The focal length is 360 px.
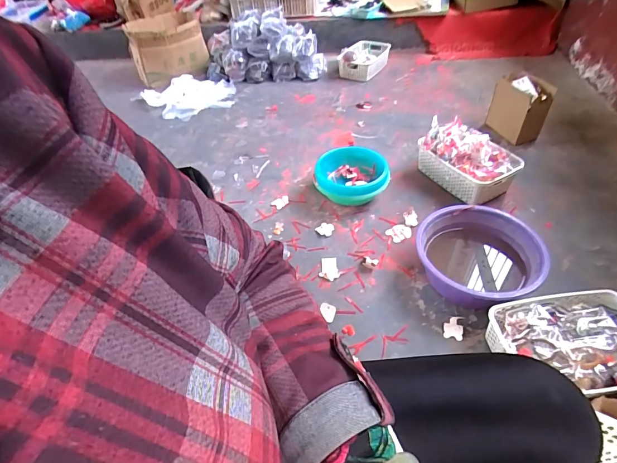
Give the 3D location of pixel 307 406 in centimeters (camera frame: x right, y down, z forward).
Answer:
(-0.1, 10.9, 22.4)

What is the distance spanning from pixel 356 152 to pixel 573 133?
852mm

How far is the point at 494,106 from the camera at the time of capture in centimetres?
139.7

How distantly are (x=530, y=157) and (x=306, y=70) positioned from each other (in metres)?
1.096

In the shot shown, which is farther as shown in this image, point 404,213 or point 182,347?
point 404,213

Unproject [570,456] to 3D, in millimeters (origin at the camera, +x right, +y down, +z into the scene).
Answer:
(225, 194, 310)

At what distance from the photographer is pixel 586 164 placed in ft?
4.011

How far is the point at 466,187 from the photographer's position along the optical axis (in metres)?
1.084

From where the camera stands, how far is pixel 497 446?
32.8 cm

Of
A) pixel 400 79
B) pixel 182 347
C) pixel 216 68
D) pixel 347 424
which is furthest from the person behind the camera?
pixel 216 68

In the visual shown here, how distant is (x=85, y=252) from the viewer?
147 millimetres

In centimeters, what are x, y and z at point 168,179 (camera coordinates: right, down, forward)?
(-8.2, -3.0, 21.1)

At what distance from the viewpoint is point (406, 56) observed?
6.070ft

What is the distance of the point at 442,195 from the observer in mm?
1200

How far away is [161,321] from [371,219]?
98.0 cm

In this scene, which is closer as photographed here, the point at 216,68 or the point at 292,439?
the point at 292,439

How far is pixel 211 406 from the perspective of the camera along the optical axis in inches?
7.01

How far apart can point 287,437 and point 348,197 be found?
35.93 inches

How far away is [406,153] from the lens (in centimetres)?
137.9

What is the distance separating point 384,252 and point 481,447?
0.697 metres

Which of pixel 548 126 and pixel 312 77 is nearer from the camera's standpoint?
pixel 548 126

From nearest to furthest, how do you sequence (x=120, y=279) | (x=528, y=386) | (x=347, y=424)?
(x=120, y=279) < (x=347, y=424) < (x=528, y=386)

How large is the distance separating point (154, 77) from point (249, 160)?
113.6 cm
